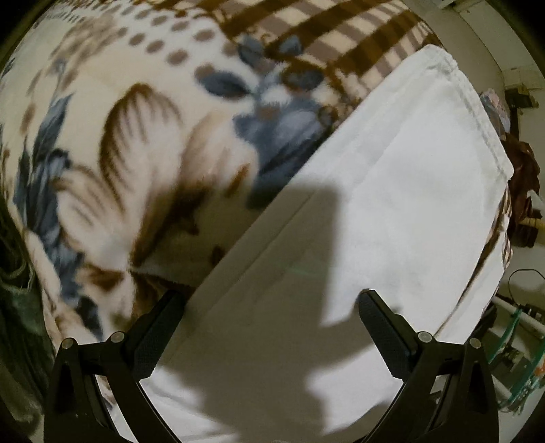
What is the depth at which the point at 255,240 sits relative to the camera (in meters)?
0.089

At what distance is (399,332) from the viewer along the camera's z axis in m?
0.067

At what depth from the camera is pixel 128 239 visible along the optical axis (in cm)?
8.1

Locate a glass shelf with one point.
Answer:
(514,327)

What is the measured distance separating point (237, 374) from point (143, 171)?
115 millimetres

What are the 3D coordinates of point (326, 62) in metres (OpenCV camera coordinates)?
(0.027, -0.086, 0.081)

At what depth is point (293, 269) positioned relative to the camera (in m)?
0.093

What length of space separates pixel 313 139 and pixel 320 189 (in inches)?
0.91

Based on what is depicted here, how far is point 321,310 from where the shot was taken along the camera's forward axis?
0.099 meters

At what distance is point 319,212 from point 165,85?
3.74 inches

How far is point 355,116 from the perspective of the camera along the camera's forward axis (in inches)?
3.36

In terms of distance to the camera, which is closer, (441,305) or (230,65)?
(230,65)

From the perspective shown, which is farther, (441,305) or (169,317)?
(441,305)

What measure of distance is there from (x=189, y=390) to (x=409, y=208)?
16.7cm

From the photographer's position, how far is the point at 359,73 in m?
0.084

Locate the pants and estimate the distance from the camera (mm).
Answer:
(392, 191), 93 mm

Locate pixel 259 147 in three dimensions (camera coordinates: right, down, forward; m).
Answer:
(-0.006, -0.035, 0.085)

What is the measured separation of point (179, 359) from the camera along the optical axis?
93 millimetres

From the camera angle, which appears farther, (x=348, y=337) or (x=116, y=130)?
(x=348, y=337)
